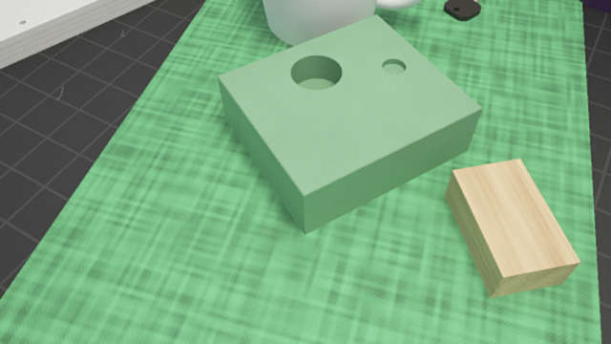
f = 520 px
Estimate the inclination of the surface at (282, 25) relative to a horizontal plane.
84°

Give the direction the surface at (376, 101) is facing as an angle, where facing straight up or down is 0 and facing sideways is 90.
0°

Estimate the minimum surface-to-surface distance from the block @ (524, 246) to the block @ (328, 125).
0.016 metres

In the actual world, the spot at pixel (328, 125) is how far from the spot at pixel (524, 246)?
0.100 metres

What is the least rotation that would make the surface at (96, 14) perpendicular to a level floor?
0°

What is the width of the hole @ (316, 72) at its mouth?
0.027 metres

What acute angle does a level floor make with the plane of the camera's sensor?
38°

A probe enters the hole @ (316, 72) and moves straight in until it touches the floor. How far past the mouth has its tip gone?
0.016 metres

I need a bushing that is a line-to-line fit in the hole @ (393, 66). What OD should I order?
0.012 metres

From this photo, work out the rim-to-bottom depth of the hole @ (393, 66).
0.004 metres

